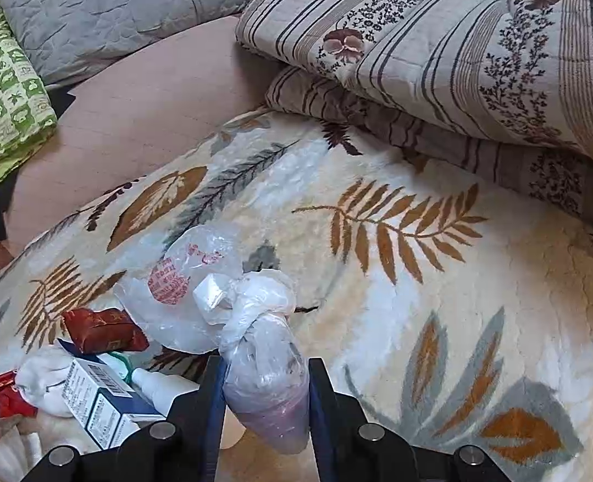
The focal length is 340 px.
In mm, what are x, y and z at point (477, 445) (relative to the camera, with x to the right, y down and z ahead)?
(100, 103, 135)

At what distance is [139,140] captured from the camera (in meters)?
0.519

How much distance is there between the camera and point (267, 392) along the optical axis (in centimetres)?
9.2

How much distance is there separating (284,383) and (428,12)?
15.53 inches

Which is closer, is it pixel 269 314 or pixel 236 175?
pixel 269 314

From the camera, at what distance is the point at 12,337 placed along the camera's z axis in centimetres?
27.5

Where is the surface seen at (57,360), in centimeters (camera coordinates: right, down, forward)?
(-18.1, 8.8, 19.8)

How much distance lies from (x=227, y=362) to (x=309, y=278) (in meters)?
0.158

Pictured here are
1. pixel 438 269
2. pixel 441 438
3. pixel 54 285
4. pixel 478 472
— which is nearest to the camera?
pixel 478 472

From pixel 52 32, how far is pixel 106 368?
62.9cm

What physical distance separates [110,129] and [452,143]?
20.36 inches

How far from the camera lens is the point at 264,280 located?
0.125m

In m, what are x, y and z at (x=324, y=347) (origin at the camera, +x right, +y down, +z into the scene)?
(0.019, 0.068, 0.210)

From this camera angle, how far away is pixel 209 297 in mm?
117

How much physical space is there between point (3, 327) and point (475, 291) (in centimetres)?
50.4

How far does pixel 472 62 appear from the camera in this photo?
214mm

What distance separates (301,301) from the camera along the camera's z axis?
0.244m

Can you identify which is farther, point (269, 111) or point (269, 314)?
point (269, 111)

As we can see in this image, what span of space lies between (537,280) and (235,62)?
57.1 centimetres

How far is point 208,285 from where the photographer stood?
11.7 centimetres

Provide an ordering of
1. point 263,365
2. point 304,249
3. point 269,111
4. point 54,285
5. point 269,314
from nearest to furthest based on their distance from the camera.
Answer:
1. point 263,365
2. point 269,314
3. point 304,249
4. point 54,285
5. point 269,111

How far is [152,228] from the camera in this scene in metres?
0.366

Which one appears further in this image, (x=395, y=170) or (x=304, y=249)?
(x=395, y=170)
